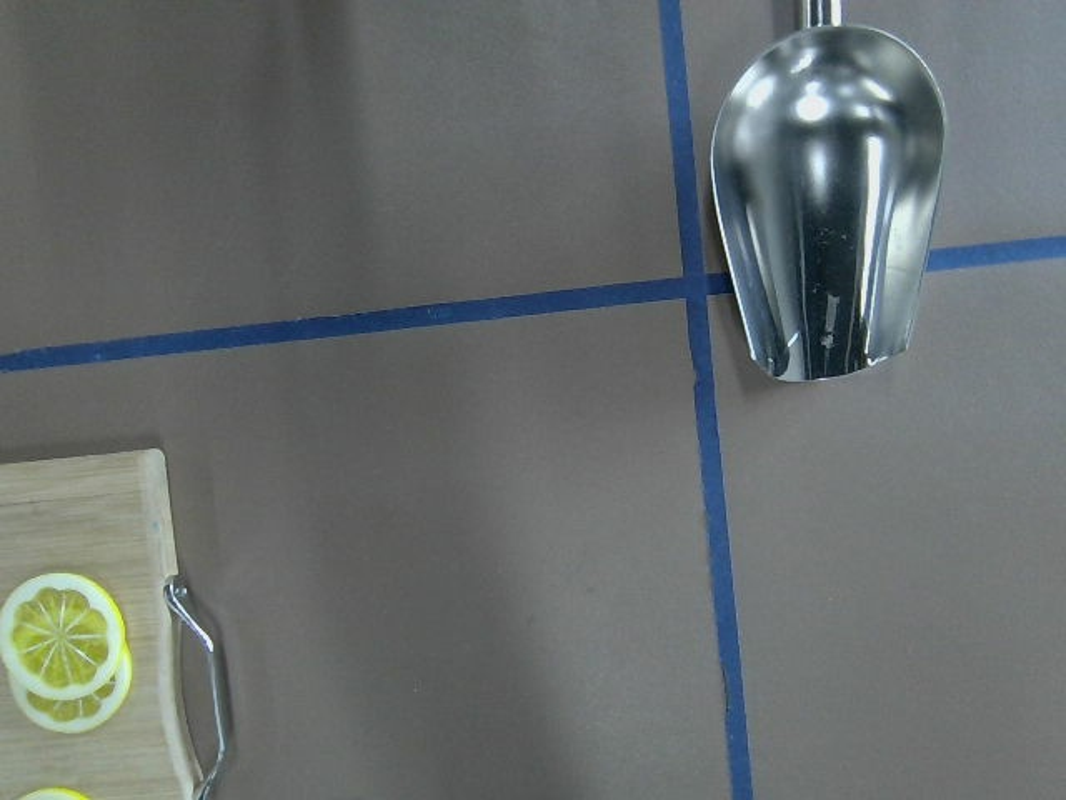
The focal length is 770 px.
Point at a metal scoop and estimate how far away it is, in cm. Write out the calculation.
Pixel: (826, 149)
Edge pixels: (712, 181), (935, 202)
Size in the image = √((935 - 712)² + (202 - 181)²) = 224 px
Physical size ≈ 9.6 cm
Distance from the camera = focal length · physical size / size in the image = 770 · 9.6 / 224 = 33.0 cm
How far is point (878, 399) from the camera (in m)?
0.36
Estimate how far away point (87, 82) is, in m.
0.37
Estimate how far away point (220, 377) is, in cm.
37.0
